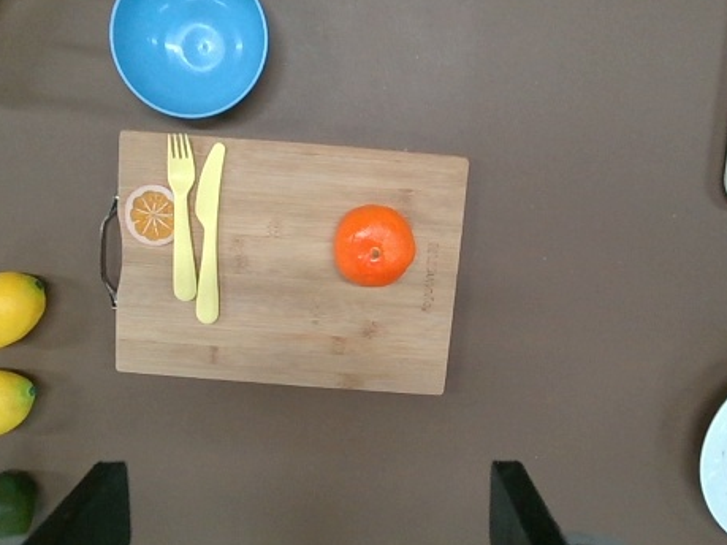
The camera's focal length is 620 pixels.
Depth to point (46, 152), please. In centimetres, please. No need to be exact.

Around 58 cm.

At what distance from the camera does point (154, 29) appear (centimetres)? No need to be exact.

53 cm or so.

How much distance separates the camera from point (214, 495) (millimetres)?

Roughly 654 mm from the viewpoint.

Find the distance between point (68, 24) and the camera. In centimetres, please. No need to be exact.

Maybe 55 cm.

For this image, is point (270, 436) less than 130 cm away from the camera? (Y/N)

Y

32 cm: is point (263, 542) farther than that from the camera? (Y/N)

Y

